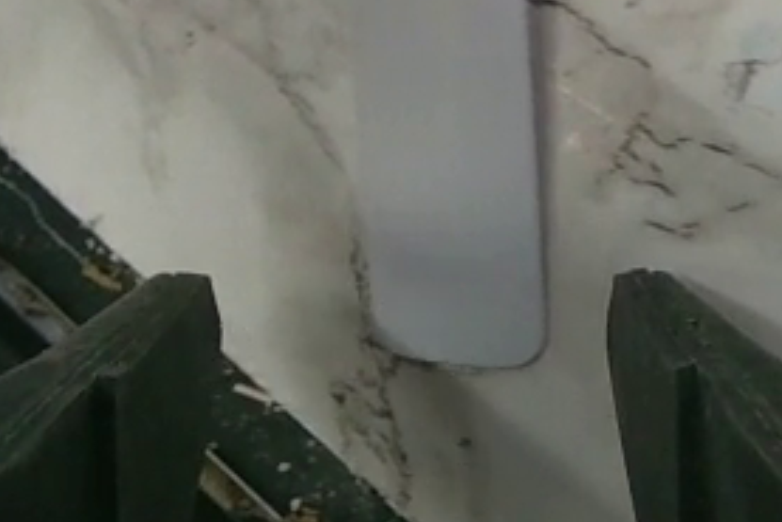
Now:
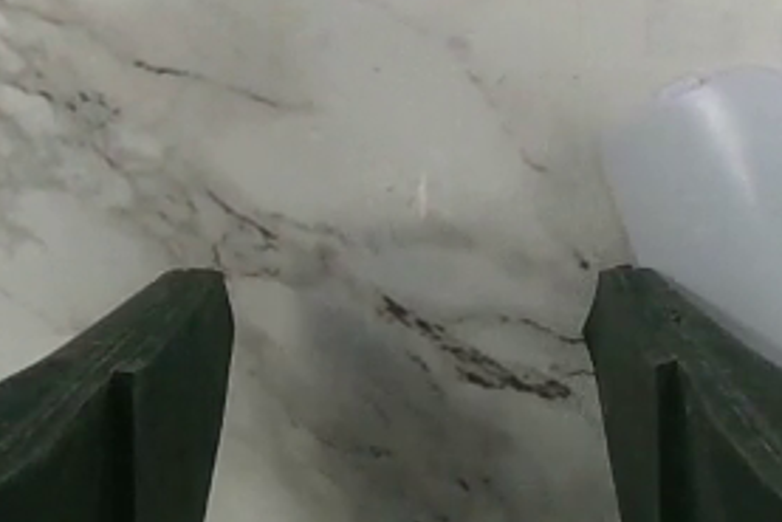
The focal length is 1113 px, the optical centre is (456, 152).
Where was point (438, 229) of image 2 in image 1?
out of view
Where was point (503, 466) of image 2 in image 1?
out of view
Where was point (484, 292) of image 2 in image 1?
out of view
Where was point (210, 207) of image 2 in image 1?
out of view
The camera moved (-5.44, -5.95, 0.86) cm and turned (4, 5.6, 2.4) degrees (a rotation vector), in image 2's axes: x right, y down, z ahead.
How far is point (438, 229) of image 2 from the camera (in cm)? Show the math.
In image 1: out of view, so can't triangulate
Depth by eye ~ 16.1 cm
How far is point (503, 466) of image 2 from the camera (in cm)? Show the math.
In image 1: out of view, so can't triangulate
Depth by eye ~ 16.0 cm
